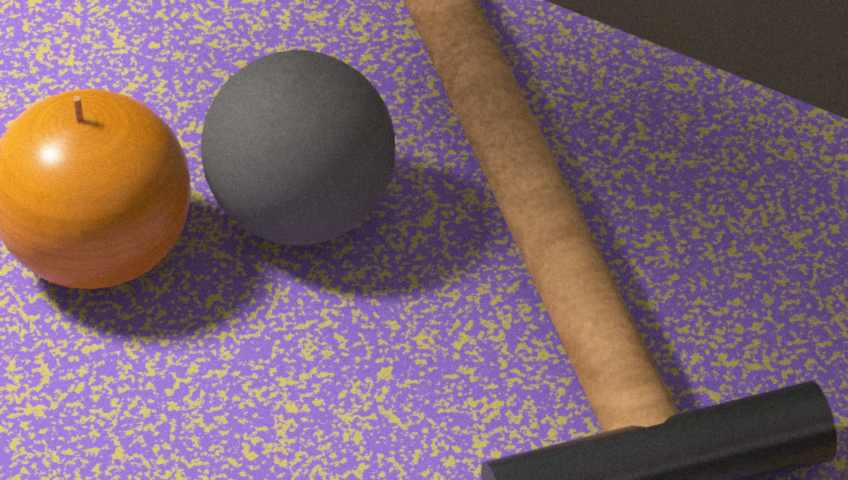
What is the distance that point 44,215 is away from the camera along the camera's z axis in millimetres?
909

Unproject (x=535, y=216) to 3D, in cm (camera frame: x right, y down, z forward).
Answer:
(3.8, -0.8, 93.9)

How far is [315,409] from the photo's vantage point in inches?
35.89

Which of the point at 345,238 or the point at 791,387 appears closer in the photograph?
the point at 791,387

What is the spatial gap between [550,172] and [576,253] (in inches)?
1.60

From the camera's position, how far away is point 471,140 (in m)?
0.978

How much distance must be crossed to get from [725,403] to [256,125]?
0.592 ft

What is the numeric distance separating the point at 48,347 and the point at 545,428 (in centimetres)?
17.0

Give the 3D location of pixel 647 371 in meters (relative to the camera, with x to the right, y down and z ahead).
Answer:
(0.072, 0.042, 0.889)

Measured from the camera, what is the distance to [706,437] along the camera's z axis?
868mm

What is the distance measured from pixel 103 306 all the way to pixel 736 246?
219 millimetres

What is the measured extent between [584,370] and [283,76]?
0.141 meters

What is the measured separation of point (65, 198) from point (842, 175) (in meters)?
0.277

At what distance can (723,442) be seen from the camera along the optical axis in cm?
86.8

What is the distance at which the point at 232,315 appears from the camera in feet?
3.088

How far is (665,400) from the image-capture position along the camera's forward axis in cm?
88.2

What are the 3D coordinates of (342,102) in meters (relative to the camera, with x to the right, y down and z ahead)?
(-0.027, -0.046, 0.924)

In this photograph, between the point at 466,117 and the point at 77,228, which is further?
the point at 466,117

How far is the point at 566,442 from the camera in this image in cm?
86.9

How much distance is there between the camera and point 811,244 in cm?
96.1
